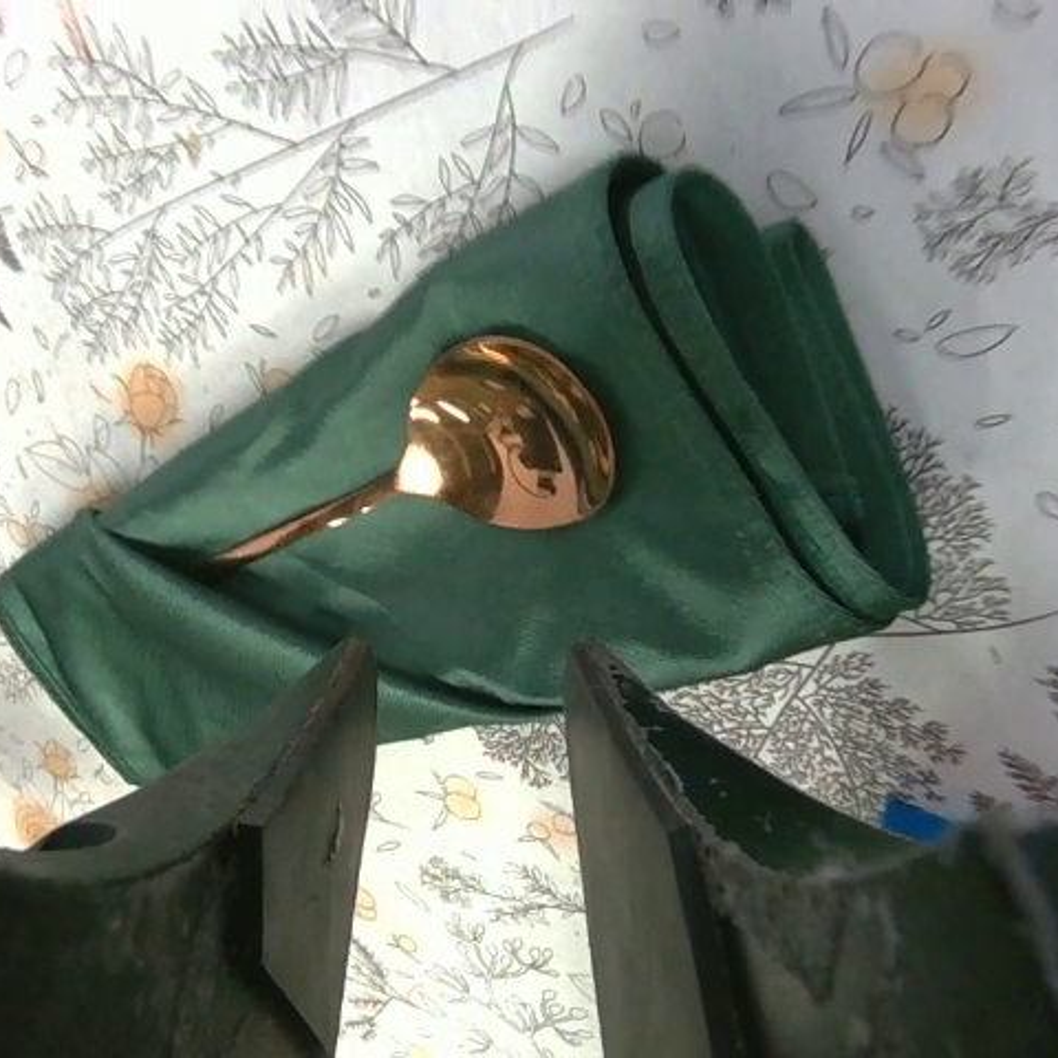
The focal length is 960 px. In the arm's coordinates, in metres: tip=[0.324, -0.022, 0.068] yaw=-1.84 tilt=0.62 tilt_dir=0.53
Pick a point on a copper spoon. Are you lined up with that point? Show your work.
Copper spoon: at (508, 457)
Where the gripper would land, going straight down: (579, 538)
Gap right in the picture ≈ -0.010 m
Gap up in the picture ≈ 0.020 m
Picture right, in the arm's axes = (cos(yaw), sin(yaw)) = (cos(-1.84), sin(-1.84)) = (-0.266, -0.964)
Picture up, in the arm's axes = (-sin(yaw), cos(yaw)) = (0.964, -0.266)
Move = gap right × picture right + gap up × picture up = -0.010 × (-0.266, -0.964) + 0.020 × (0.964, -0.266) = (0.022, 0.004) m
Target = tip + move = (0.324, -0.022) + (0.022, 0.004) = (0.346, -0.018) m
Distance to move = √(0.022² + 0.004²) = 0.022 m
Lined up (within 0.02 m)? 0.022 ≥ 0.02, so no
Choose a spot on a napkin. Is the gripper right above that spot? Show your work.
Napkin: at (748, 556)
Where the gripper would land, going straight down: (579, 538)
Gap right in the picture ≈ 0.033 m
Gap up in the picture ≈ 0.007 m
Picture right, in the arm's axes = (cos(yaw), sin(yaw)) = (cos(-1.84), sin(-1.84)) = (-0.266, -0.964)
Picture up, in the arm's axes = (-sin(yaw), cos(yaw)) = (0.964, -0.266)
Move = gap right × picture right + gap up × picture up = 0.033 × (-0.266, -0.964) + 0.007 × (0.964, -0.266) = (-0.002, -0.034) m
Target = tip + move = (0.324, -0.022) + (-0.002, -0.034) = (0.322, -0.056) m
Distance to move = √((-0.002)² + (-0.034)²) = 0.034 m
Lined up (within 0.02 m)? 0.034 ≥ 0.02, so no
